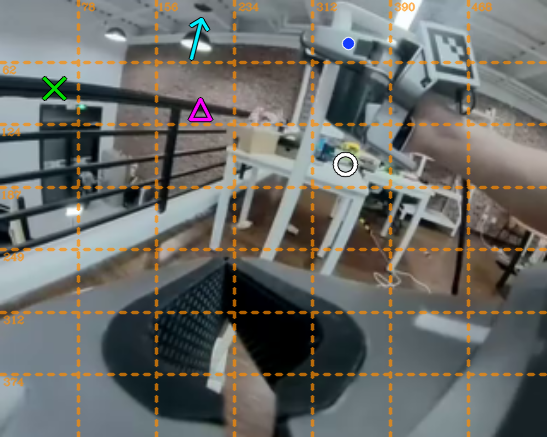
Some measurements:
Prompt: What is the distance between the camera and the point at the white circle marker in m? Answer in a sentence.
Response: The estimated depth of the point at the white circle marker from the camera is 1.78 meters.

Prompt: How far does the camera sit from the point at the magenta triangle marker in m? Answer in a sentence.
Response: Relative to the camera, the point at the magenta triangle marker sits at a depth of 1.37 meters.

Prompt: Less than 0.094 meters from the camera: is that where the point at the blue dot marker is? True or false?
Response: false

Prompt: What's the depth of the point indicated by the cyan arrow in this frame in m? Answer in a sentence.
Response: The point indicated by the cyan arrow lies at roughly 3.35 meters from the camera.

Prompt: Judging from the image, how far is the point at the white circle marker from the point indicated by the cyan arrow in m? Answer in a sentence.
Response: The segment joining the point at the white circle marker and the point indicated by the cyan arrow has a length of 4.94 meters.

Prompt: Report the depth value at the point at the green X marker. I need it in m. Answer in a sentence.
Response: Measured from the camera, the point at the green X marker is 0.45 meters away.

